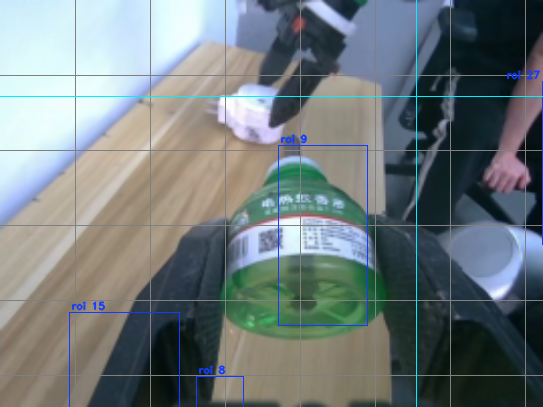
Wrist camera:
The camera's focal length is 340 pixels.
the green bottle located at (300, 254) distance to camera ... 7.0 cm
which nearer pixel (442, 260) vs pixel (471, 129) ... Pixel (442, 260)
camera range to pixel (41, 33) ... 24.1 cm
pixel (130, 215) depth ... 25.8 cm
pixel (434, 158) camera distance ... 85.5 cm
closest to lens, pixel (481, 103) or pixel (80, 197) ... Pixel (80, 197)
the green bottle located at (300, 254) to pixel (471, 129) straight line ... 91.7 cm
